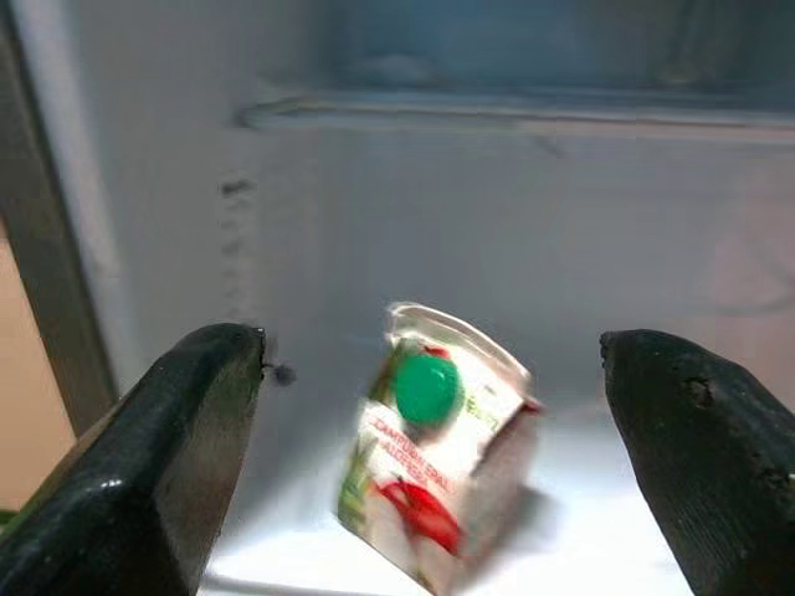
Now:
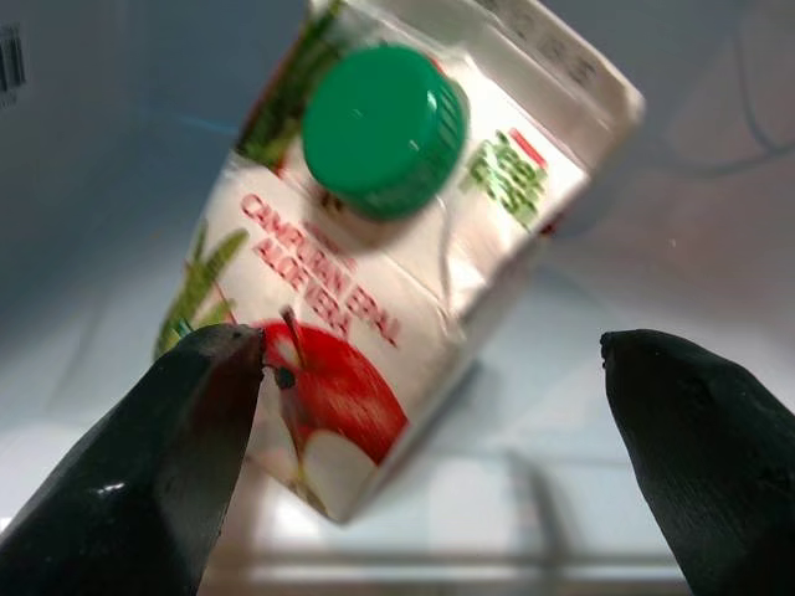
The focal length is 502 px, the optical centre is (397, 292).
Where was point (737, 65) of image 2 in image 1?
[702, 239]
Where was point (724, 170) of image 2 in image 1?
[733, 306]
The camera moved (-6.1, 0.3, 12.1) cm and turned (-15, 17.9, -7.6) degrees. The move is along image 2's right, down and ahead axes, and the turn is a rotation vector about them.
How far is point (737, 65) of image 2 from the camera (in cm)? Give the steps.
In image 1: (702, 239)
Lens distortion: small
With the camera's turn undone = (702, 239) rotated by (15, -17.9, 7.6) degrees = (538, 144)
Disparity in x = 538 − 737 = -199 px
Pixels from centre = 538 − 397 = 141 px
Depth = (focal length × move right − pixels from centre × move ahead) / disparity = (502 × (-6.1) − 141 × 12.1) / (-199) = (-3062.2 − 1706.1) / (-199) = -4768.3 / (-199) = 24.0 cm
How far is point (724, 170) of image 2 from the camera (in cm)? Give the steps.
In image 1: (733, 306)
Lens distortion: small
With the camera's turn undone = (733, 306) rotated by (15, -17.9, 7.6) degrees = (547, 209)
Disparity in x = 547 − 724 = -177 px
Pixels from centre = 547 − 397 = 150 px
Depth = (focal length × move right − pixels from centre × move ahead) / disparity = (502 × (-6.1) − 150 × 12.1) / (-177) = (-3062.2 − 1815) / (-177) = -4877.2 / (-177) = 27.6 cm
